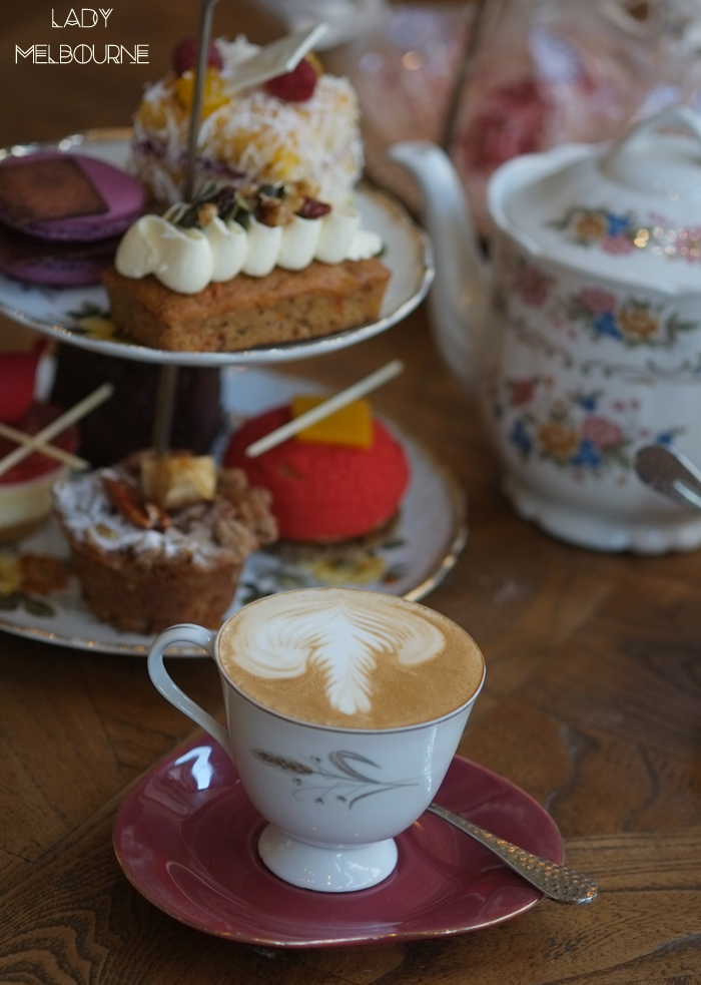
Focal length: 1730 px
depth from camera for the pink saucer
507 mm.
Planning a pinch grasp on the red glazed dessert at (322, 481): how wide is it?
71 mm.
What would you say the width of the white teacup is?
88 mm.
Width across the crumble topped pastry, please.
75 mm.
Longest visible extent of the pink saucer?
135 mm.
